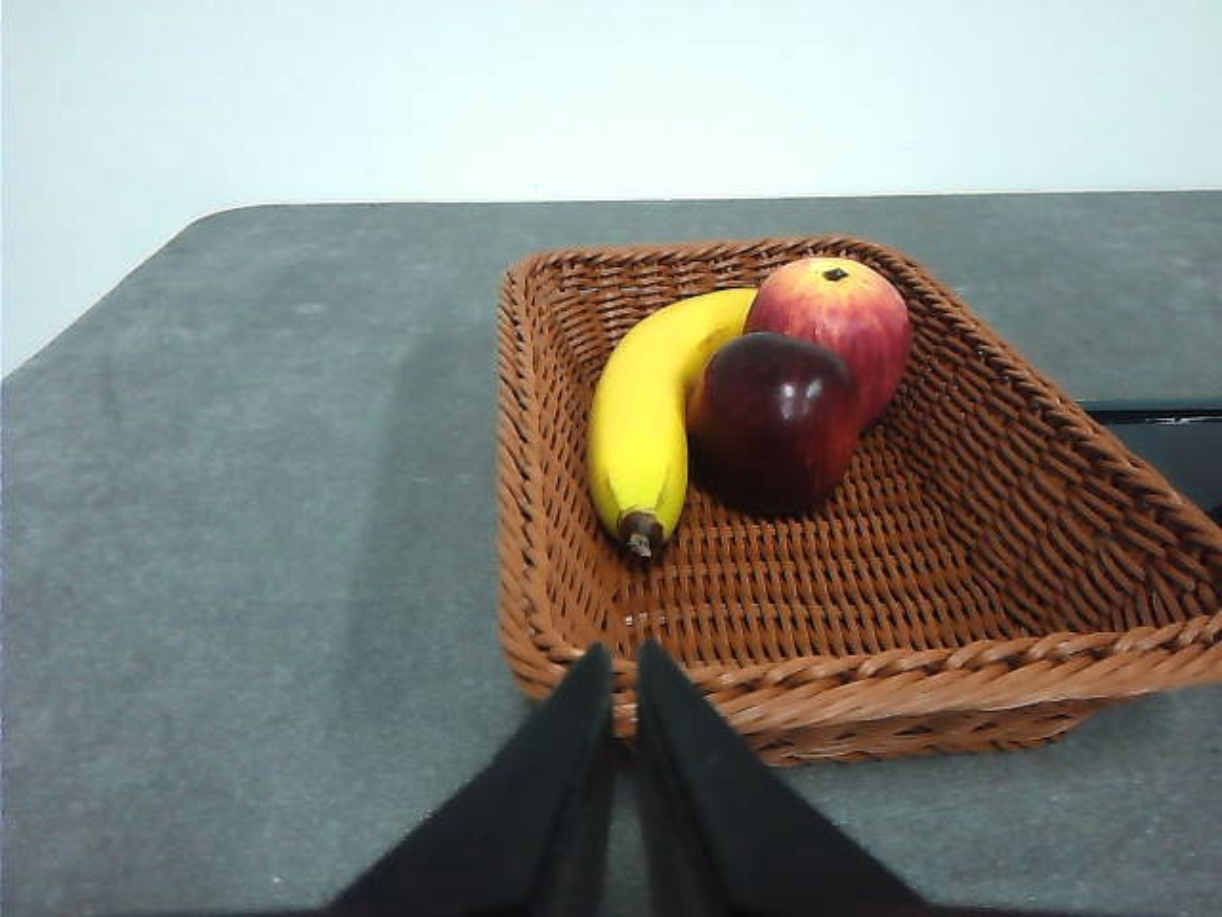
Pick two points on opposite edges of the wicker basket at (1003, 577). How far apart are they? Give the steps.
Physical size ≈ 19.2 cm
Edges: (500, 507), (1175, 492)
Size in the image = √((1175 - 500)² + (507 - 492)²) = 675 px
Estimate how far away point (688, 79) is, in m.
0.67
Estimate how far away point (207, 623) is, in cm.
29.6
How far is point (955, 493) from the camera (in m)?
0.32
